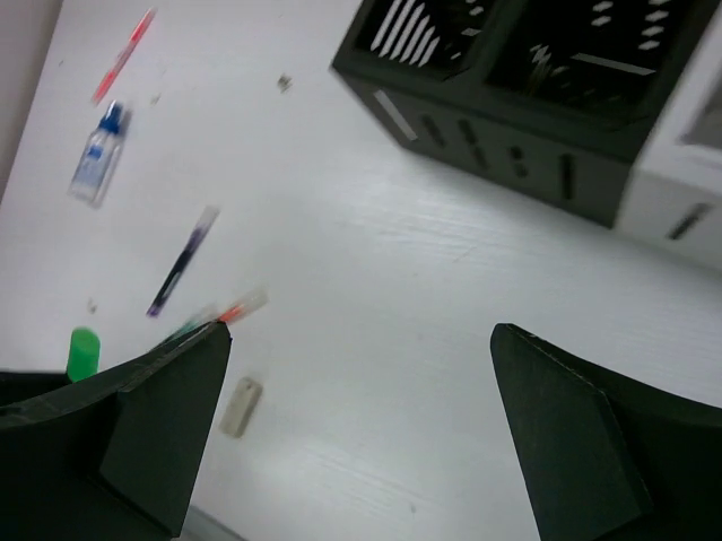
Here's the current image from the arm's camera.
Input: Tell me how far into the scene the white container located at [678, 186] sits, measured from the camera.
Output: Roughly 20.0 centimeters
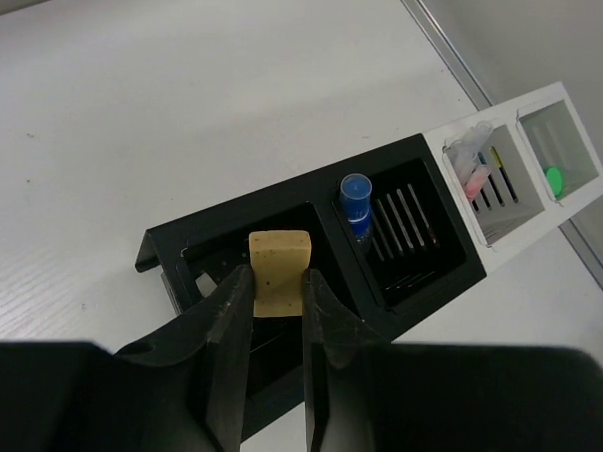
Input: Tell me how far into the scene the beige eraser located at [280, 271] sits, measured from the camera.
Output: Roughly 13.9 centimeters
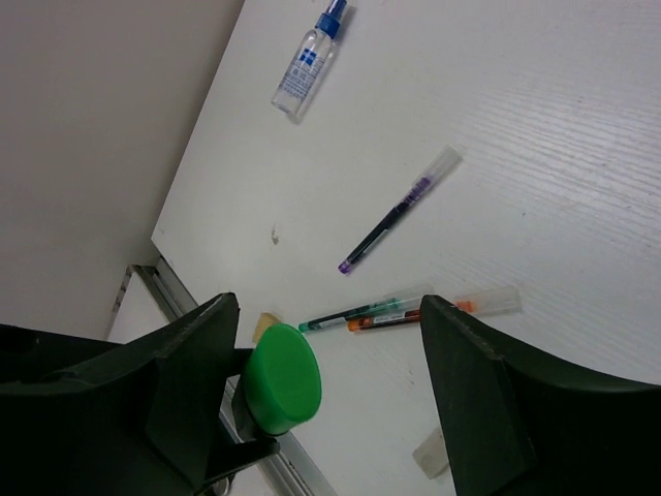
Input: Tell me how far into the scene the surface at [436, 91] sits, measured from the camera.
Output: Roughly 33.7 centimeters
